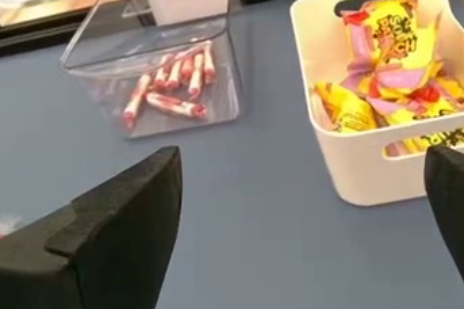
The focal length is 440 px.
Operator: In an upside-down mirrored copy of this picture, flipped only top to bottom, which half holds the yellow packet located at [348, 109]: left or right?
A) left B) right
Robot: B) right
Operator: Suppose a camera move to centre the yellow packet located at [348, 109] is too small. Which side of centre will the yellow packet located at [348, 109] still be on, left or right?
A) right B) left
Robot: A) right
